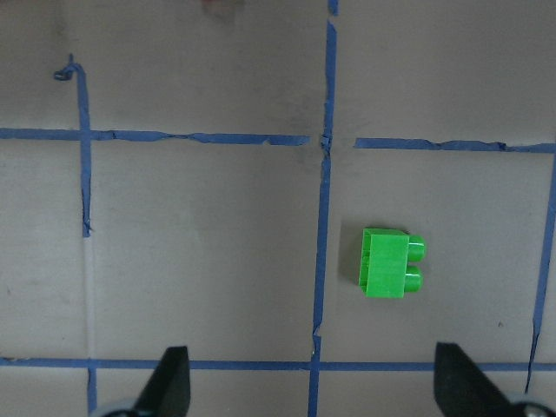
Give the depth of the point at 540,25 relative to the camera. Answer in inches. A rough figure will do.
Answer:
15 inches
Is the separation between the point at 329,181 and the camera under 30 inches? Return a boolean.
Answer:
true
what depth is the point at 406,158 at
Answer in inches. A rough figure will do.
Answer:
16 inches
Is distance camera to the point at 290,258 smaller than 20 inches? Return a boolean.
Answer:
true
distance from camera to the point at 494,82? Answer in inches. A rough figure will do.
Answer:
16 inches
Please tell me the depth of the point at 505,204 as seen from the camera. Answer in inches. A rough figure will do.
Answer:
16 inches
